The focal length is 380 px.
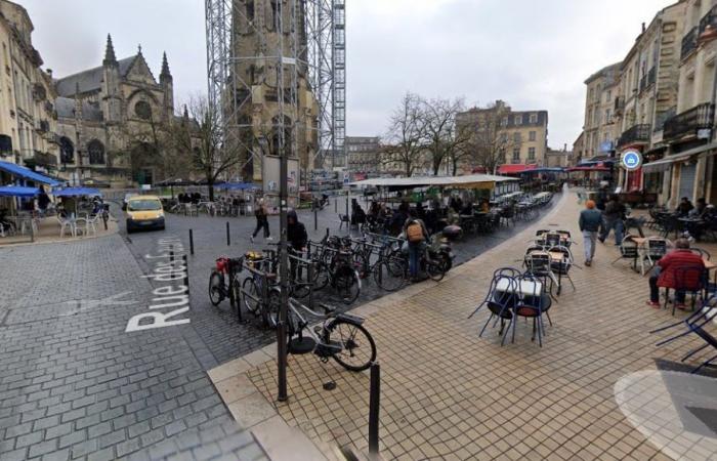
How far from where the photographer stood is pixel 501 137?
47.3 meters

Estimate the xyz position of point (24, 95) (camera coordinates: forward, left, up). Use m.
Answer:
(25.08, 21.99, 8.86)

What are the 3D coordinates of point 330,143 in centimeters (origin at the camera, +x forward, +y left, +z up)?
(4103, 303, 931)

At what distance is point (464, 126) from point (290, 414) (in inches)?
1066

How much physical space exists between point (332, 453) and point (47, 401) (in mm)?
3075

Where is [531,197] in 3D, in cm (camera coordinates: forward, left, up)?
(2469, -1117, 215)

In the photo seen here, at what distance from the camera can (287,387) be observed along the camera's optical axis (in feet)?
13.2

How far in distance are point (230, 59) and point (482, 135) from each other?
26.1 meters

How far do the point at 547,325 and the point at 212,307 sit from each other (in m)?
5.47

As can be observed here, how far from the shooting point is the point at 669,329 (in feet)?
17.5

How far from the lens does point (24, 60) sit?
25812mm

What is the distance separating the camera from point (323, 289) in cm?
778

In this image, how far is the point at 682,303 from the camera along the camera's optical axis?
6.23 meters

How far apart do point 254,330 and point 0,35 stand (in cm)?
2471

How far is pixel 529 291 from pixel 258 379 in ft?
11.7

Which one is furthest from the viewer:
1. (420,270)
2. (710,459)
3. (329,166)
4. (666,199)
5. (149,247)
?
(329,166)

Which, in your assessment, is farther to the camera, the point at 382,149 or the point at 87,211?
the point at 382,149

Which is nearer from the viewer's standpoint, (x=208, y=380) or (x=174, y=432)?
(x=174, y=432)

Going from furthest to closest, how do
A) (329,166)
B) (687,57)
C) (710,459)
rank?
(329,166), (687,57), (710,459)

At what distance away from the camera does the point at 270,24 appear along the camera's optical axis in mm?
42406

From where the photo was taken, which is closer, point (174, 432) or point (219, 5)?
point (174, 432)

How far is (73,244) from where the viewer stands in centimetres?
1373

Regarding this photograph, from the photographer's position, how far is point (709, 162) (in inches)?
584
